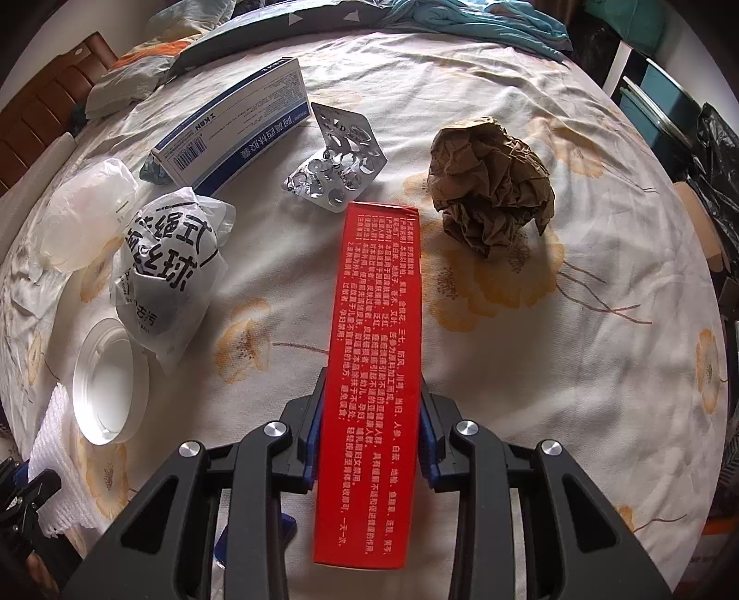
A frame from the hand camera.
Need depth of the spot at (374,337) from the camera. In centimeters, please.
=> 9.6 cm.
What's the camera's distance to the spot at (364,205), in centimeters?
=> 11.6 cm.
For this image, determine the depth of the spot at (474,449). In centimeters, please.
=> 6.9 cm.
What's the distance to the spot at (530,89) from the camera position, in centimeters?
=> 23.2 cm.
